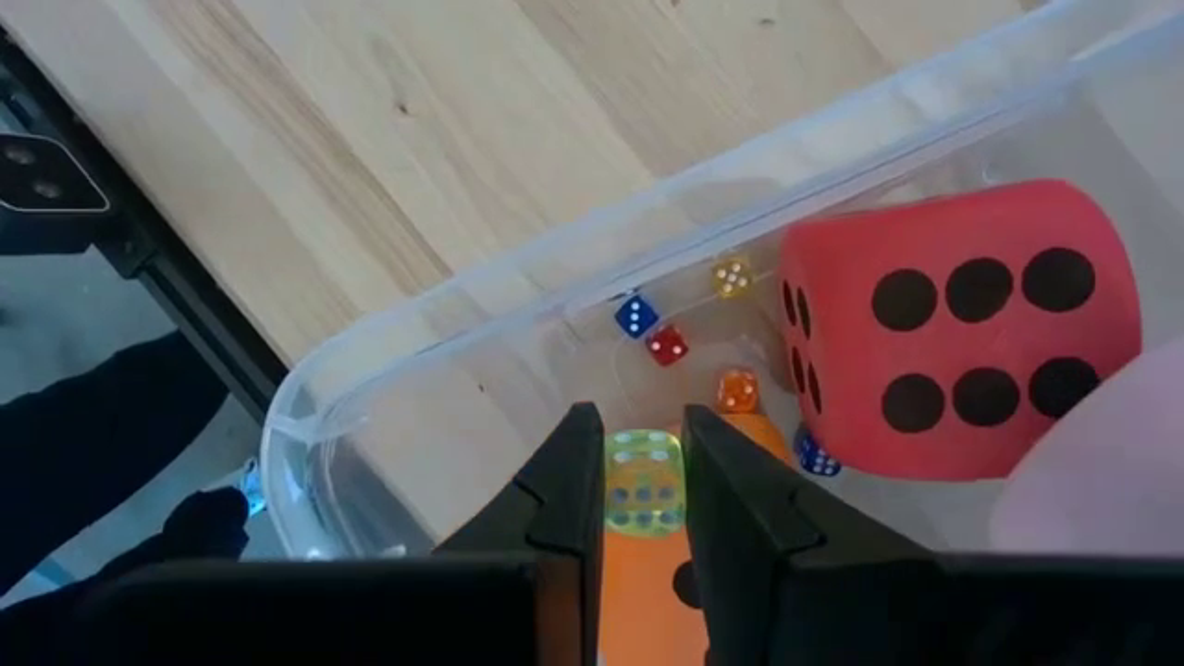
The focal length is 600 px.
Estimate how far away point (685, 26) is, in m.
0.237
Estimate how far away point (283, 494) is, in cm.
28.3
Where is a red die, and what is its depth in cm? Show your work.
Pixel: (959, 295)
Edges: (940, 199), (989, 476)
Size in pixels = sqrt((989 - 940)^2 + (476 - 199)^2) = 281 px
Physical size ≈ 7.7 cm
Depth = focal length * physical size / size in pixels = 600 * 7.7 / 281 = 16.4 cm
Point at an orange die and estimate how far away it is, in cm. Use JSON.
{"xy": [737, 396], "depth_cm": 25.4}
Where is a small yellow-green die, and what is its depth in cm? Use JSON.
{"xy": [631, 515], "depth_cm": 9.9}
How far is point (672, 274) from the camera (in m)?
0.254
